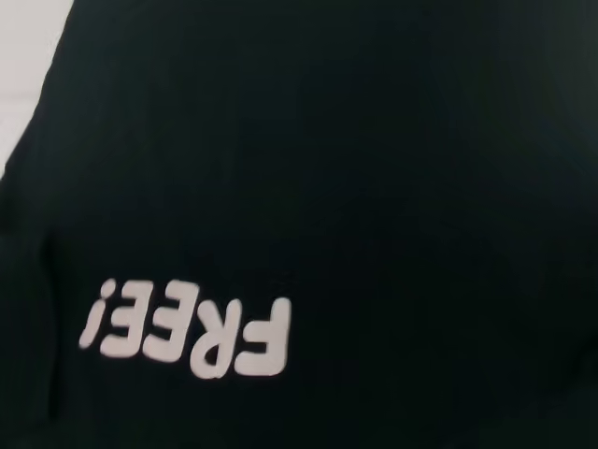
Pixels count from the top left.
[request] How far off is the point at column 392, row 292 from whoever took this picture? In mm, please.
[reply] approximately 317mm
[request] When you look at this photo, can you tell me which of the two, the point at column 237, row 332 or the point at column 114, row 194, is positioned farther away from the camera that took it?
[reply] the point at column 114, row 194
[request] Determine whether the point at column 229, row 271 is positioned farther from the camera than the point at column 50, row 197.
[reply] no
[request] I'm wondering how far the point at column 237, row 332 is from the shirt at column 374, row 140. In mm, please.
[reply] approximately 149mm
[request] Which one's nearer, the point at column 165, row 38 or the shirt at column 374, row 140?
[reply] the shirt at column 374, row 140
[request] I need to know if the point at column 420, row 17 is closer than 800mm to the camera.
[reply] yes
